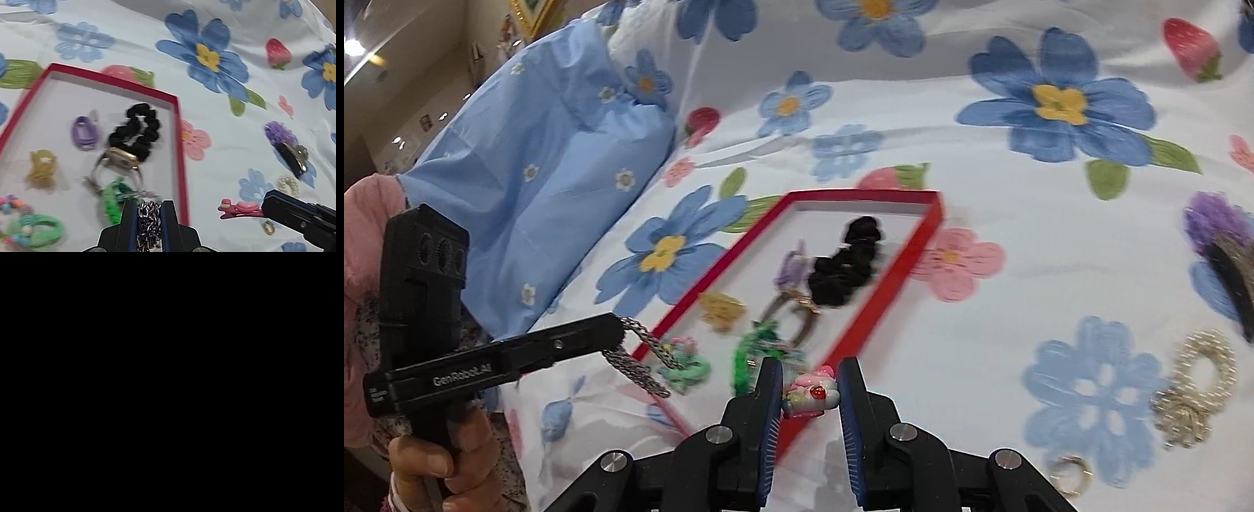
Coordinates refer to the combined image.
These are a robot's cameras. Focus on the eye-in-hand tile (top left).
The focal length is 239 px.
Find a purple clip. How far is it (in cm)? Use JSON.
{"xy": [84, 135], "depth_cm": 29.2}
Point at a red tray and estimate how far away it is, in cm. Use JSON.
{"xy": [179, 165], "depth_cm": 29.6}
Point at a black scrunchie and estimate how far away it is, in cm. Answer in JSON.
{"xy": [137, 132], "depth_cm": 31.8}
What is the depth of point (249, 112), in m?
0.507
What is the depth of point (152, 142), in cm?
33.4
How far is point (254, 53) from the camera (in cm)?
63.1
